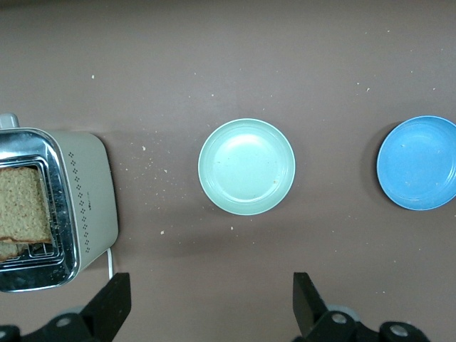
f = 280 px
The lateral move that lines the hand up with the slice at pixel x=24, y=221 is 28.5 centimeters to the left.
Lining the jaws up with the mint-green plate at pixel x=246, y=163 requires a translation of 4.3 centimeters to the right and 4.8 centimeters up.
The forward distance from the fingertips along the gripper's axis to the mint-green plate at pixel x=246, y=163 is 42.3 centimeters.
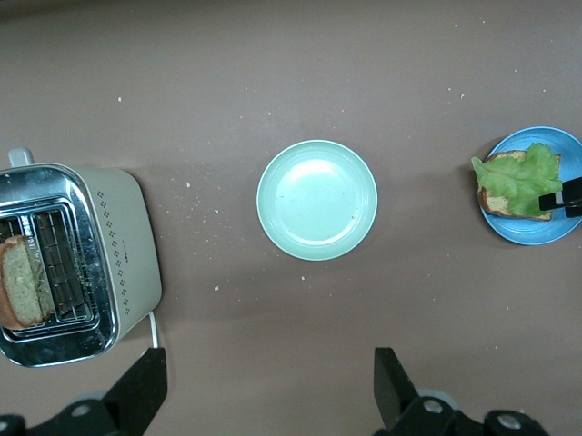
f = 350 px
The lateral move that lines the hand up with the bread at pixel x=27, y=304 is 29.7 centimeters to the left.
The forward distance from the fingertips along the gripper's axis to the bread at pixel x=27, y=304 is 23.3 centimeters.
